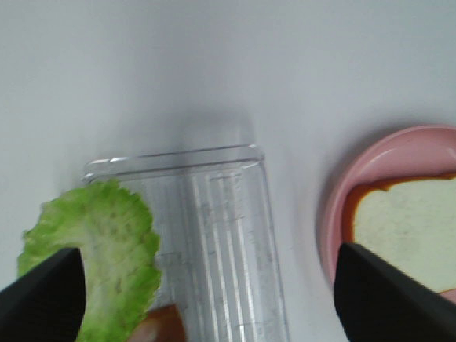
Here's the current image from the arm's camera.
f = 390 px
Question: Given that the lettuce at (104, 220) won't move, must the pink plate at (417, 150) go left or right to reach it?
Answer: left

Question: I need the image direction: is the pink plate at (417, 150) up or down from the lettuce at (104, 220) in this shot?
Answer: up

